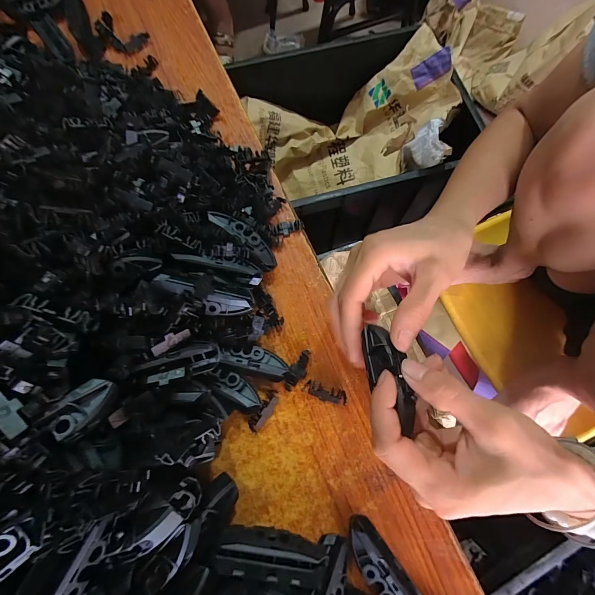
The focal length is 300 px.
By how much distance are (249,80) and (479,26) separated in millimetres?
882

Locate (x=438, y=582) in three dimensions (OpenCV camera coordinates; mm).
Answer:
(98, 199, 213)

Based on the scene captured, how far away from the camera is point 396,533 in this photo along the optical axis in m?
0.222

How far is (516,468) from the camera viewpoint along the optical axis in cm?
15.2

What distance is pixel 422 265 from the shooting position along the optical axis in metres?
0.197

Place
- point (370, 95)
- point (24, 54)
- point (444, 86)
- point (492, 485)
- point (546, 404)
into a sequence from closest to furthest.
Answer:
point (492, 485), point (24, 54), point (546, 404), point (444, 86), point (370, 95)

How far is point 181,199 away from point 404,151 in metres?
0.584

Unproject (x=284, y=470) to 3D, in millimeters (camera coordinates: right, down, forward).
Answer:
(-10, 133, 234)

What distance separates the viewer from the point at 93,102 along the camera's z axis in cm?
27.0

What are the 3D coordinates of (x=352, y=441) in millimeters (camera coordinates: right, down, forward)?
(43, 113, 239)

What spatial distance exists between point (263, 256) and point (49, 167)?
15.8 centimetres

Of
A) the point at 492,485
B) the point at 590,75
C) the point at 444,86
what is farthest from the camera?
the point at 444,86

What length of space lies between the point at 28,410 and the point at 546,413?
52.3 centimetres

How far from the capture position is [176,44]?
13.82 inches

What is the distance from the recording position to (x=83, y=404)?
167mm

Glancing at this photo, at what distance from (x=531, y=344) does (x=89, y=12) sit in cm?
71.8

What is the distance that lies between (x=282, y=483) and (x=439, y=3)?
4.701 feet

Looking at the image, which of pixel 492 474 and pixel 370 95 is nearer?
pixel 492 474

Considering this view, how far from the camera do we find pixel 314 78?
0.791 metres

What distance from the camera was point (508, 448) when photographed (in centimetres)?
15.4

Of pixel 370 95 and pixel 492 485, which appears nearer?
pixel 492 485

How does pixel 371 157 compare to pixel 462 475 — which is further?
pixel 371 157

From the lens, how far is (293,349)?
0.259 meters
